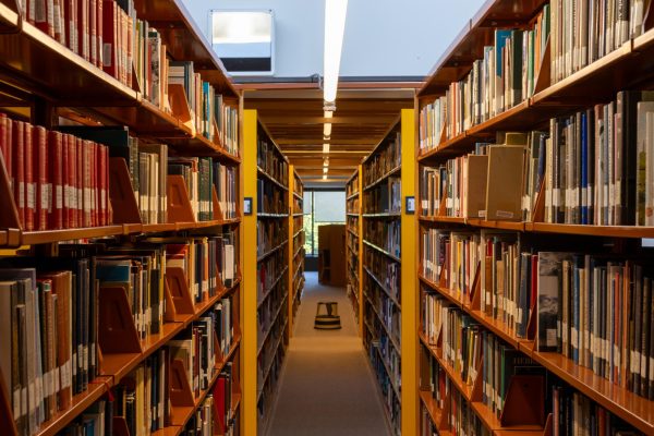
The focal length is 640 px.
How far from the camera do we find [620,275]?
4.99 feet

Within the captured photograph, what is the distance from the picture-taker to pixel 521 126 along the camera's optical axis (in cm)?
258

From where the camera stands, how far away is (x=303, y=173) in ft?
50.7

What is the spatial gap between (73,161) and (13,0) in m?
0.46

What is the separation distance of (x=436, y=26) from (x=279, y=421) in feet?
12.2

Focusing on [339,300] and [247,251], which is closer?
[247,251]

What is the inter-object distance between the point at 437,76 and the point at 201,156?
4.73 ft

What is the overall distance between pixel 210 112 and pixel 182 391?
143 centimetres

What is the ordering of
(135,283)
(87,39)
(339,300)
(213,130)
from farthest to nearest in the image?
1. (339,300)
2. (213,130)
3. (135,283)
4. (87,39)

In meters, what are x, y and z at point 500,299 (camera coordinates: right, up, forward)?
(0.66, -0.31, 2.42)

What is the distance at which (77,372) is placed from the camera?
1524 mm

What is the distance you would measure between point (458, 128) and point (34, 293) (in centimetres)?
237

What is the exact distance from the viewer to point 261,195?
4992mm

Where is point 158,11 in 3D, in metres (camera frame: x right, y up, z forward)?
(-0.67, 0.82, 2.53)

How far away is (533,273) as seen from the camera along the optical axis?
205 centimetres

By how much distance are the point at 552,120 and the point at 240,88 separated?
2905 millimetres

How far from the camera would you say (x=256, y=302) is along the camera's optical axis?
454cm

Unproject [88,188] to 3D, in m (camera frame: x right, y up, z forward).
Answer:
(-0.60, 0.08, 1.59)

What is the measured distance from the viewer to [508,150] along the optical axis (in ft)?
7.41

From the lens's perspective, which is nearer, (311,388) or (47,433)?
(47,433)

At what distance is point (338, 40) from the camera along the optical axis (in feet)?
10.3

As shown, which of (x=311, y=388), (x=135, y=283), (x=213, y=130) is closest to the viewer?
(x=135, y=283)

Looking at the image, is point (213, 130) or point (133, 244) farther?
point (213, 130)
